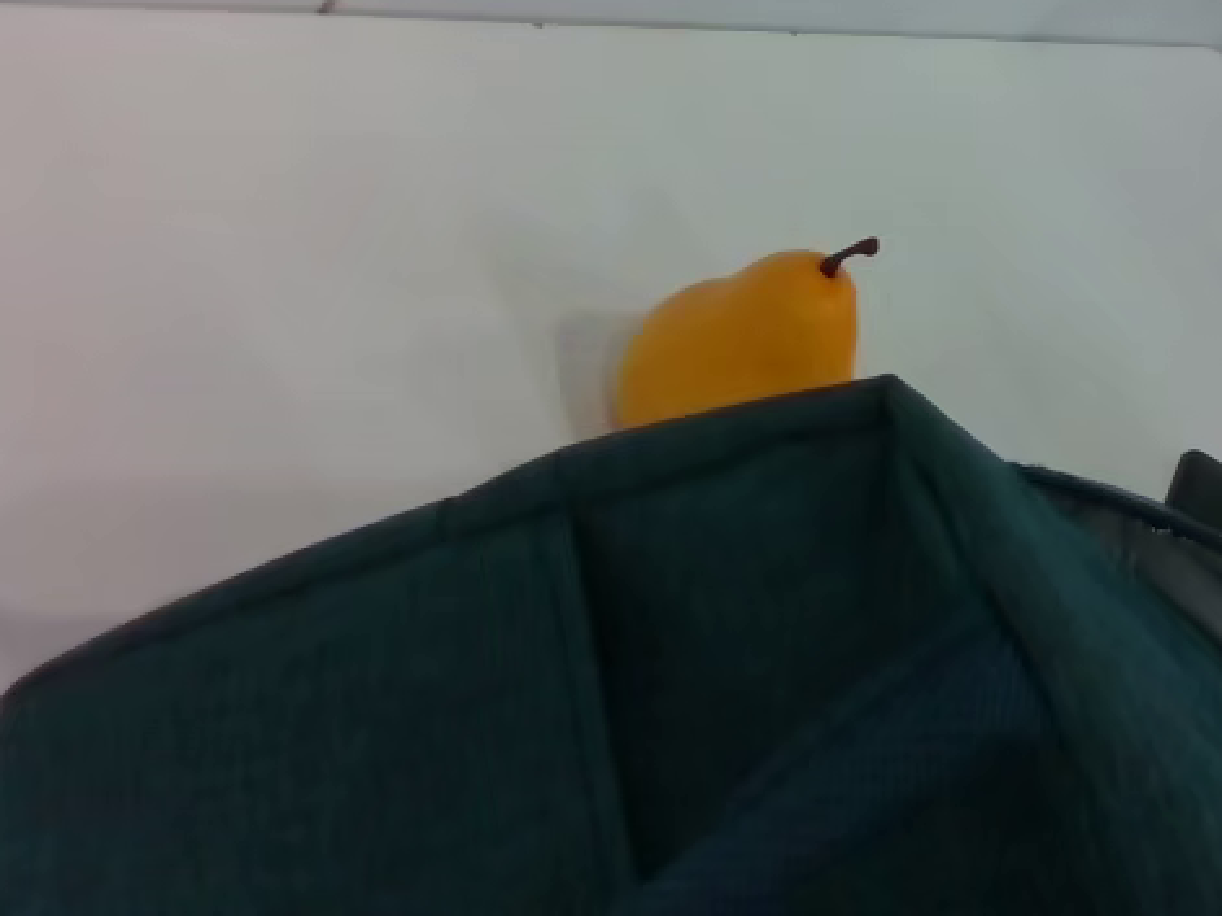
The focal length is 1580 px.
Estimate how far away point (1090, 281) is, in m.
0.68
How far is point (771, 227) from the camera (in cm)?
56.3
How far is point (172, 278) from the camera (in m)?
0.40
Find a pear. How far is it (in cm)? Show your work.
Location: (735, 341)
Opposite edges: (620, 359), (853, 309)
Size in pixels = sqrt((853 - 620)^2 + (359 - 309)^2) = 238 px
Actual size ≈ 7.1 cm
Distance from the camera = focal length * actual size / size in pixels = 1580 * 7.1 / 238 = 47.1 cm
